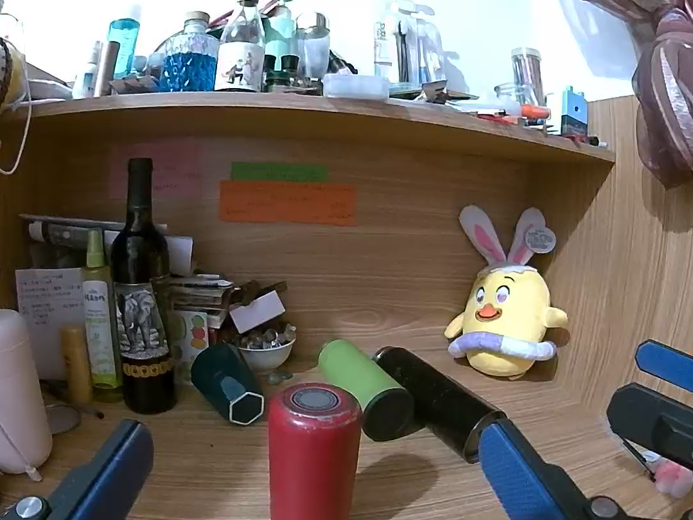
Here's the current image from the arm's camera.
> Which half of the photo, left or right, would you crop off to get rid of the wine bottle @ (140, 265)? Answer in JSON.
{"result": "left"}
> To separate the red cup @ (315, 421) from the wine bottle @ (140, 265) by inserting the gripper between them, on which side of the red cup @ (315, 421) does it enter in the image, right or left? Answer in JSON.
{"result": "left"}
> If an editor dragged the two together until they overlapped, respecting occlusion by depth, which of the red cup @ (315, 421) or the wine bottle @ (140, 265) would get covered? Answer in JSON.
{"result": "the wine bottle"}
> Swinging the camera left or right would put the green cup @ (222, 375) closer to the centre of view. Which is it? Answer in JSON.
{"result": "left"}
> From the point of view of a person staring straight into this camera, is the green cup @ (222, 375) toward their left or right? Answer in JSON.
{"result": "right"}
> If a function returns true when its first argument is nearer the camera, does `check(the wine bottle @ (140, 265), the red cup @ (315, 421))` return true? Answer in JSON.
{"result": "no"}
